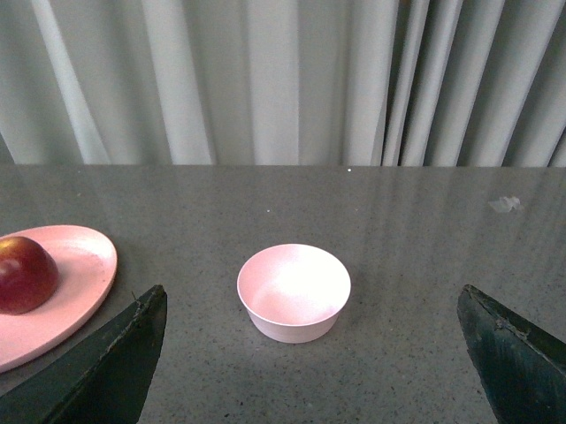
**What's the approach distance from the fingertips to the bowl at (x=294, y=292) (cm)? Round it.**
24

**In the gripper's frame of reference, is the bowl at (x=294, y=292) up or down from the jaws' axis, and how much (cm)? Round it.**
22 down

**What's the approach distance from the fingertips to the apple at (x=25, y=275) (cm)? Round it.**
21

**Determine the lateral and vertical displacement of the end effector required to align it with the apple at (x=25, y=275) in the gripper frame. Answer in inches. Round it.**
11 left, 7 down

